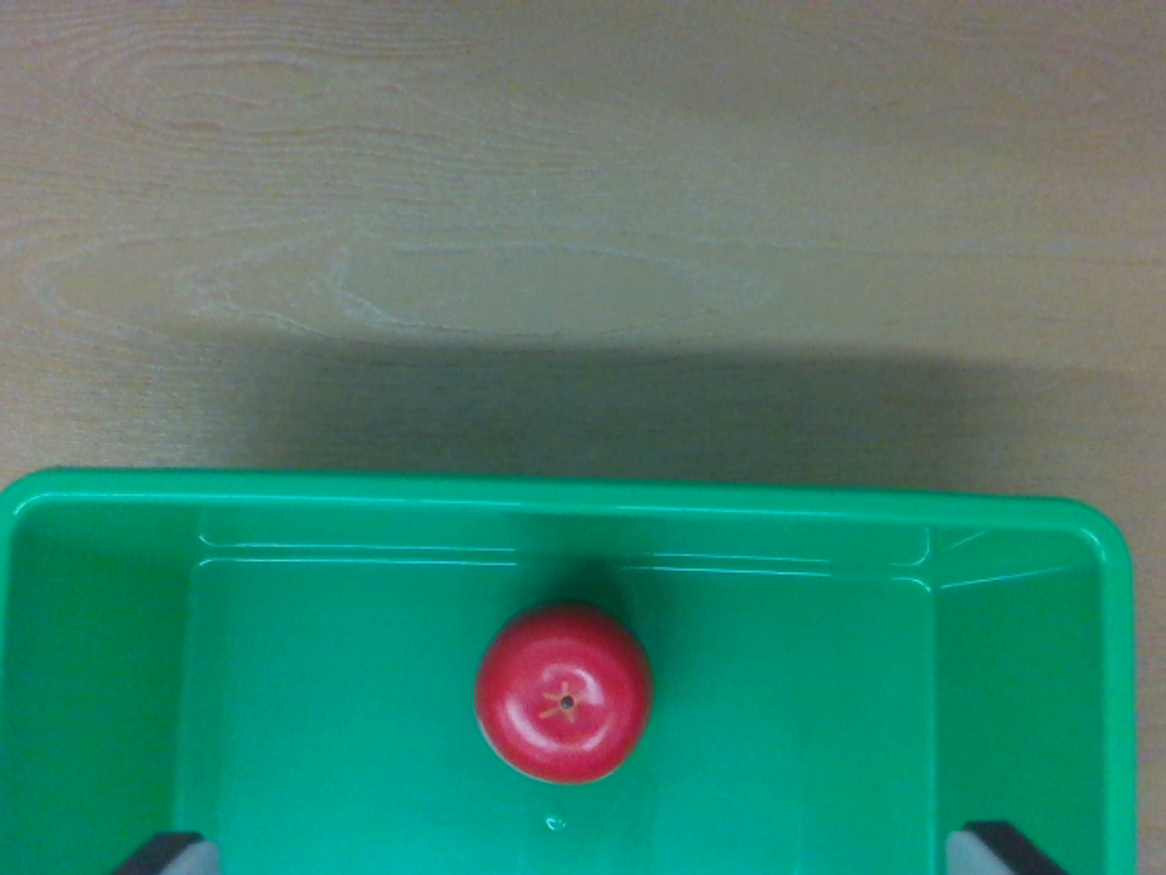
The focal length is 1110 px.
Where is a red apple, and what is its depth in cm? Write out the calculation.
Position in the image: (565, 675)
Opposite edges: (563, 604), (563, 782)
Size in the image = 782 − 604 = 178 px
Real size ≈ 7.1 cm
Distance from the camera = focal length × real size / size in the image = 1110 × 7.1 / 178 = 44.3 cm
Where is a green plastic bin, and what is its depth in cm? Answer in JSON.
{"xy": [245, 651], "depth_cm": 51.3}
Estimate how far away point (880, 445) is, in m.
0.526
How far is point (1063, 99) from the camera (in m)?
0.541
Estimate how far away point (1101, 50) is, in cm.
54.3
